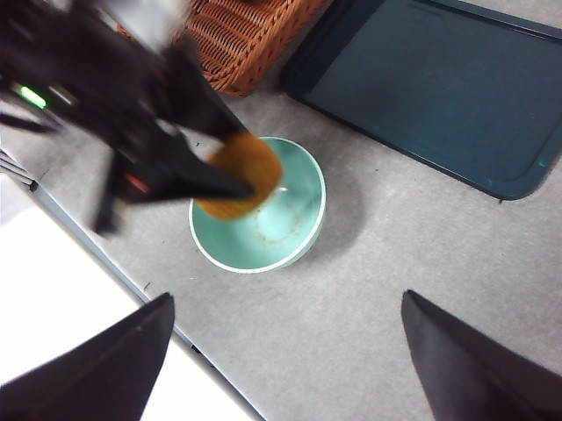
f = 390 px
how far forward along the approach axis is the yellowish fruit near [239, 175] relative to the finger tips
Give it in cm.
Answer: 14.9 cm
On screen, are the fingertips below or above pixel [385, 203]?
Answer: Below
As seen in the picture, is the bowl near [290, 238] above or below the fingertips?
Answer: Above
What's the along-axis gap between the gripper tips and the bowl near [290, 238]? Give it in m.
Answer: 0.224 m
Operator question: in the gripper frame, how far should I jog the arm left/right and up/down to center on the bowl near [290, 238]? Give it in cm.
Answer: Right: 0.2 cm, down: 8.4 cm
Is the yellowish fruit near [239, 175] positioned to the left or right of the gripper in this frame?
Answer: Left
